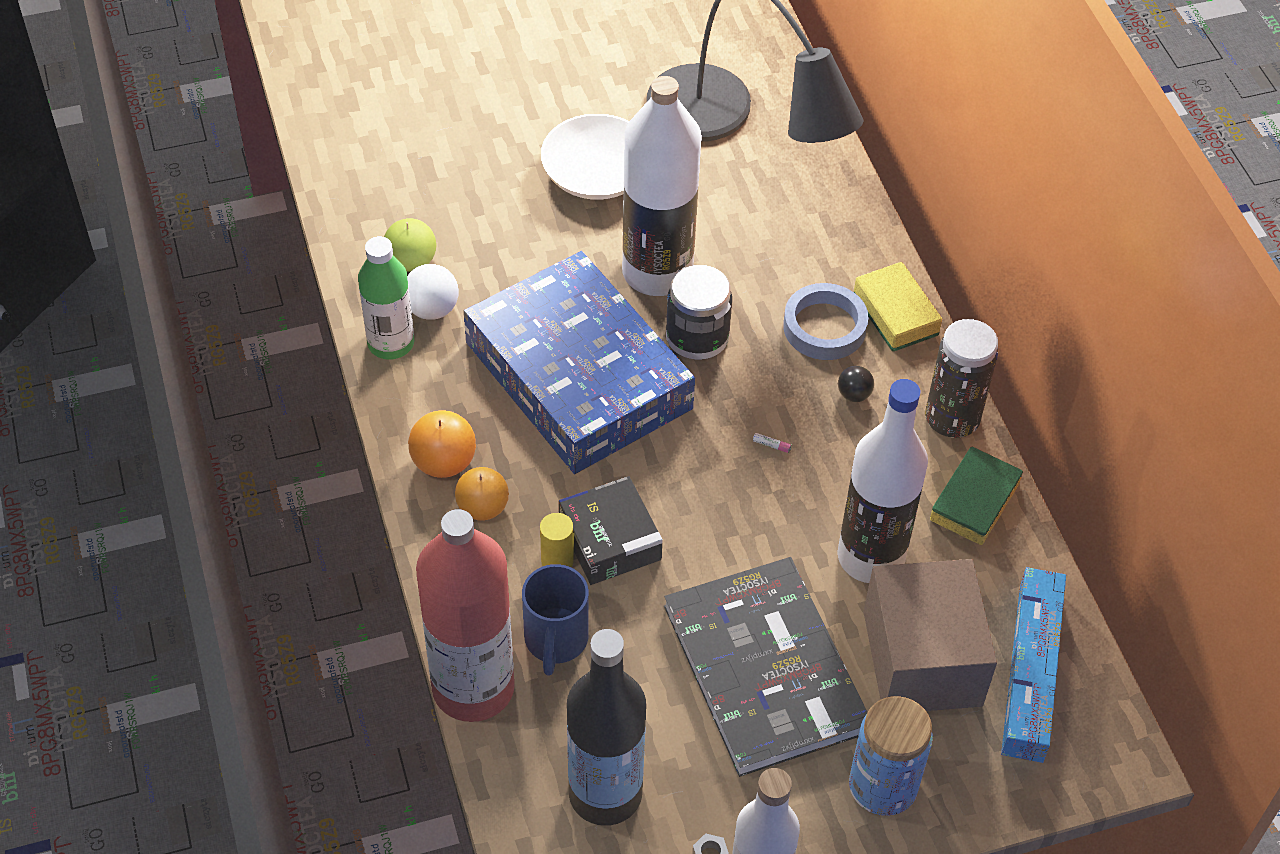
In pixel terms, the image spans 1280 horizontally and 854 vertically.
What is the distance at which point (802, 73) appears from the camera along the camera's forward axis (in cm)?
230.2

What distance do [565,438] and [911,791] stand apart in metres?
0.56

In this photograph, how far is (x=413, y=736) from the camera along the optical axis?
123.76 inches

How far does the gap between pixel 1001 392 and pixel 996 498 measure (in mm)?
386

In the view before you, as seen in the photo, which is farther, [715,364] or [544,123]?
[544,123]

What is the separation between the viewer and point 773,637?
2154 mm

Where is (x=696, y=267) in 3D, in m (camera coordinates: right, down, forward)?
(0.066, -0.187, 2.365)

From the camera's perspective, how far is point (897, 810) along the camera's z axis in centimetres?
204.4

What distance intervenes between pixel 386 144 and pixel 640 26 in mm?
401

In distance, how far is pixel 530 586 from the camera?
2127mm

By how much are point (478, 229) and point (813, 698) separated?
2.538 feet

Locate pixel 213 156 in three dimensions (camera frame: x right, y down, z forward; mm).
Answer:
(-821, -520, 3871)

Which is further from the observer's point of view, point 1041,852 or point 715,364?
point 1041,852

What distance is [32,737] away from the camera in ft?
10.27

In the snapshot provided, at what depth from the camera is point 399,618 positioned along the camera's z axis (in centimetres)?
326.9

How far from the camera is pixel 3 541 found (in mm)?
3343

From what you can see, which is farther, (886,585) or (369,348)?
(369,348)

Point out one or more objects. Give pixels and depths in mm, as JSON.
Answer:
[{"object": "bottle", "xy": [660, 190], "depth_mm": 2310}, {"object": "box", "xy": [1034, 665], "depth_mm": 2119}]
